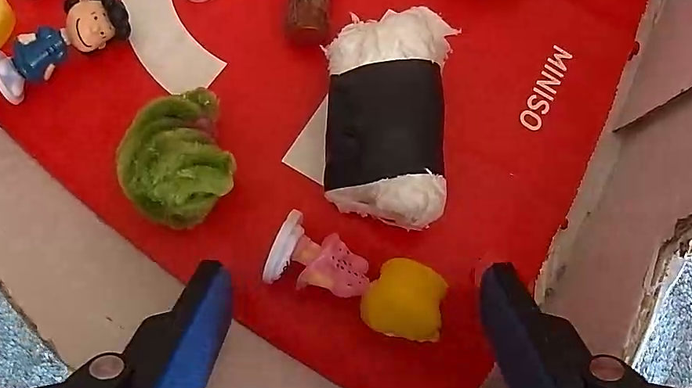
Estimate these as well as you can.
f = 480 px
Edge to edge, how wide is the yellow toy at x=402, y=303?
0.019 m
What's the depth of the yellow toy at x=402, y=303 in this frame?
0.112 m
